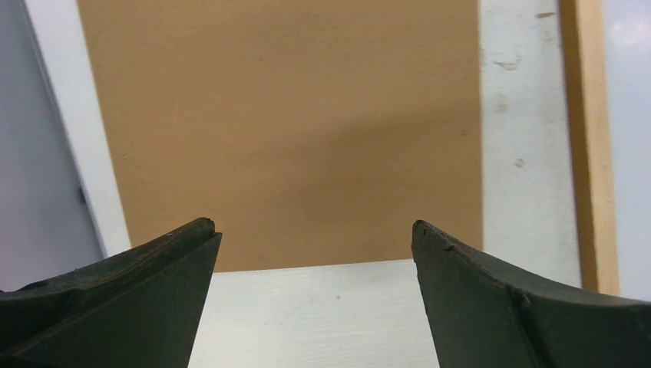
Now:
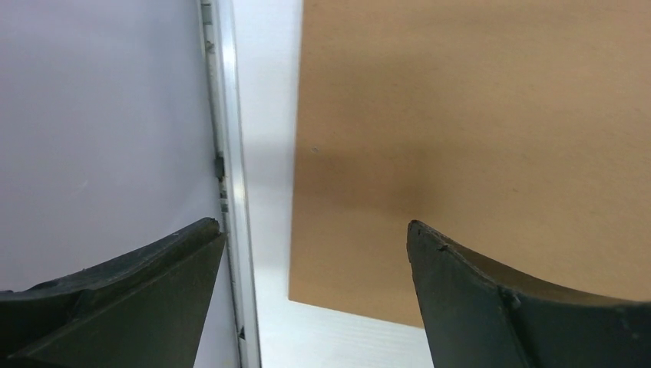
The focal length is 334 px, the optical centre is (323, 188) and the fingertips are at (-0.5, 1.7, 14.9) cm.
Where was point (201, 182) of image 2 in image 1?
[66, 208]
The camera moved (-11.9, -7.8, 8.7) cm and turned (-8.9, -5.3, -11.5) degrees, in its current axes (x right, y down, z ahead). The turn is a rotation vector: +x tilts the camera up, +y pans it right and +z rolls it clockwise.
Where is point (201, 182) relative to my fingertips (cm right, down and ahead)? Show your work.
Match in image 1: (66, 208)
Lens distortion: small
With the camera's turn undone = (66, 208) rotated by (8.9, 5.3, 11.5) degrees = (115, 110)
Parallax in x = 115 − 201 = -86 px
Pixels from centre = 115 − 323 = -208 px
Depth = (focal length × move right − pixels from centre × move ahead) / parallax = (334 × (-11.9) − (-208) × 8.7) / (-86) = (-3974.6 − (-1809.6)) / (-86) = -2165 / (-86) = 25.2 cm
Right of the camera = (x − centre x) × depth / focal length = (201 − 323) × 25.2 / 334 = -9.2 cm
Down from the camera = (y − centre y) × depth / focal length = (182 − 188) × 25.2 / 334 = -0.5 cm
Offset = (right, down, depth) − fingertips = (-9.2, -0.5, 25.2) − (-0.5, 1.7, 14.9) = (-8.7, -2.2, 10.3) cm
If I closed now, would that point be between the fingertips? no
